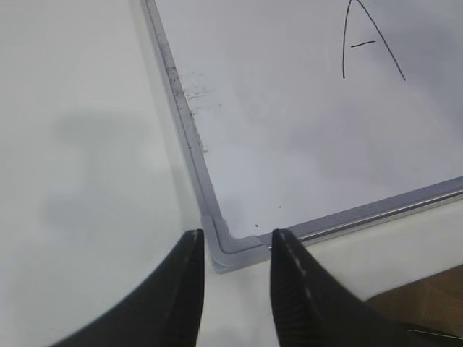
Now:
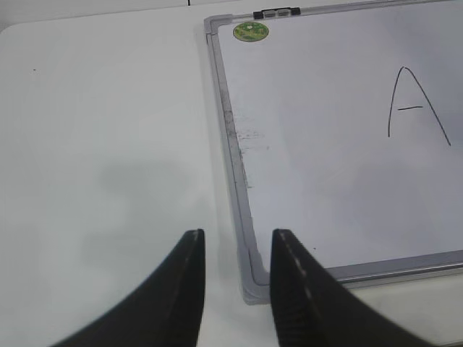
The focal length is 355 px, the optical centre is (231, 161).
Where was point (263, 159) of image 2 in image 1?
[217, 118]
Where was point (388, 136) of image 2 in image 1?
[343, 77]
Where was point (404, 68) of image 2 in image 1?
[353, 1]
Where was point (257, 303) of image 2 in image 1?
[226, 272]
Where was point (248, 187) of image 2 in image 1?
[204, 151]
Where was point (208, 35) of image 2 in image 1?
out of view
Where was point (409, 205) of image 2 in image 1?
[369, 149]
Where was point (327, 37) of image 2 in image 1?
out of view
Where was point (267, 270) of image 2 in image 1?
[235, 238]
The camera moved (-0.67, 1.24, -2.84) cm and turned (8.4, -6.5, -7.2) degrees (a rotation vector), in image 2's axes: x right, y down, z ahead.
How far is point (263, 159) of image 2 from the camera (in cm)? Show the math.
In image 1: (217, 118)
Lens distortion: small
Corrected for the turn = (217, 118) rotated by (-8.4, 6.5, 7.2) degrees = (259, 171)
Disparity in y = 171 - 159 = 12 px
Pixels from centre = 171 - 161 = 10 px
Depth = (focal length * move down - pixels from centre * move ahead) / disparity = (355 * 1.24 - 10 * (-2.84)) / 12 = (440.2 - (-28.4)) / 12 = 468.6 / 12 = 39.1 cm
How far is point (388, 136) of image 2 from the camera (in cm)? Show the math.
In image 1: (343, 77)
Lens distortion: small
Corrected for the turn = (343, 77) rotated by (-8.4, 6.5, 7.2) degrees = (393, 145)
Disparity in y = 145 - 136 = 9 px, too small to triangulate
Depth ≈ 40.6 cm
